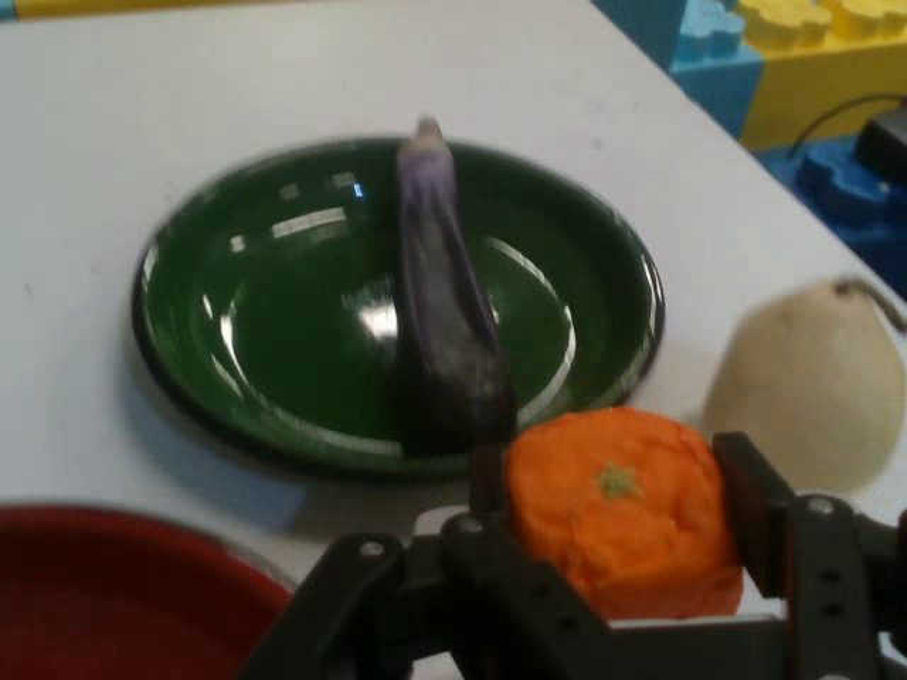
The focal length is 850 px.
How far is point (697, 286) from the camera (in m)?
0.433
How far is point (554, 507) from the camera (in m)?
0.166
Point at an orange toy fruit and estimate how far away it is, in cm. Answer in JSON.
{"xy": [615, 488], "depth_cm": 16.9}
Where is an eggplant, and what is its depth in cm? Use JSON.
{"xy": [458, 383], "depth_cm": 32.0}
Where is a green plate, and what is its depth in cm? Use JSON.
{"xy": [265, 322], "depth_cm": 38.7}
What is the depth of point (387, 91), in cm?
55.4
